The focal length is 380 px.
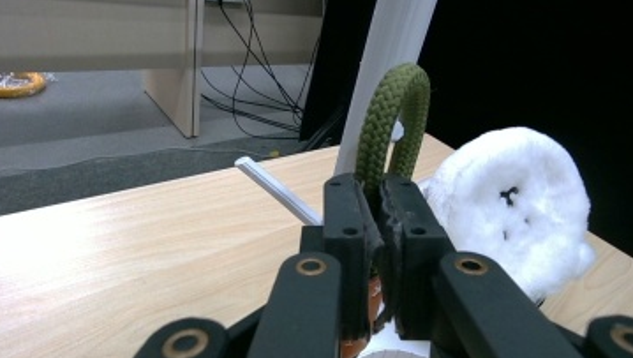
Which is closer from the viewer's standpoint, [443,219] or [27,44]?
[443,219]

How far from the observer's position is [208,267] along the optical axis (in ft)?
1.06

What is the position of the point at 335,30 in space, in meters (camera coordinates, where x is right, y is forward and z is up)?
(0.069, 1.335, 0.519)

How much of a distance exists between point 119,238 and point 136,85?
1871 mm

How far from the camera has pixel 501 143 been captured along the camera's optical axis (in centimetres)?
25.6

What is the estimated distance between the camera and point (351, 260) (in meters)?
0.08

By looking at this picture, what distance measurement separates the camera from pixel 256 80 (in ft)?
6.41

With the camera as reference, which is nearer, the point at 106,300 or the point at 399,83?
the point at 399,83

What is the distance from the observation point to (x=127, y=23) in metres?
1.25

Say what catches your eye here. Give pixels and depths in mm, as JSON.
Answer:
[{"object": "side peg", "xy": [275, 191], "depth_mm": 176}]

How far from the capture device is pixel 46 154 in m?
1.38

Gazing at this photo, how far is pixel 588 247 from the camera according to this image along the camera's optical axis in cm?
28.0

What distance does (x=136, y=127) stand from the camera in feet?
5.39

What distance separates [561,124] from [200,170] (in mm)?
1226

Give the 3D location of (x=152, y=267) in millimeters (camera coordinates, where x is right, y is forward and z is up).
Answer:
(-130, 311, -70)

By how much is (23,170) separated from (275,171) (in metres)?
1.23

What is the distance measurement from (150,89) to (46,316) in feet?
5.84

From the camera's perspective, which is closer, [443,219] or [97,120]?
[443,219]
